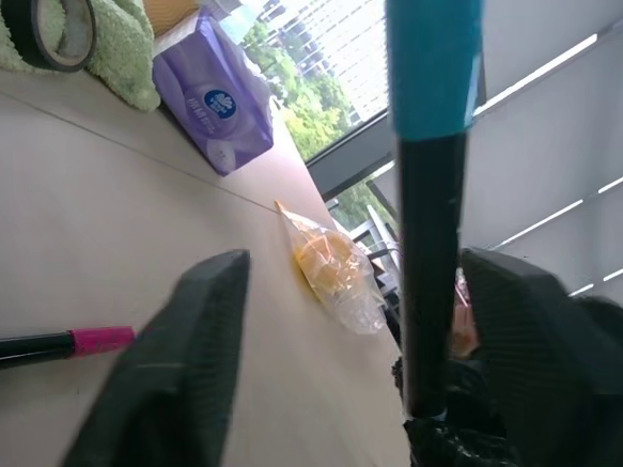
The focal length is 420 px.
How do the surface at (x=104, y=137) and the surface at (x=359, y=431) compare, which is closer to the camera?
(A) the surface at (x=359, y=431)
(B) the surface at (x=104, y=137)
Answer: B
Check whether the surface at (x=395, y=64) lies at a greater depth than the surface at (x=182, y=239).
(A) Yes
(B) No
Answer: B
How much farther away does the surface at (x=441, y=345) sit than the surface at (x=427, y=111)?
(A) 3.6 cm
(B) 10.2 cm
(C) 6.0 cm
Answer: A
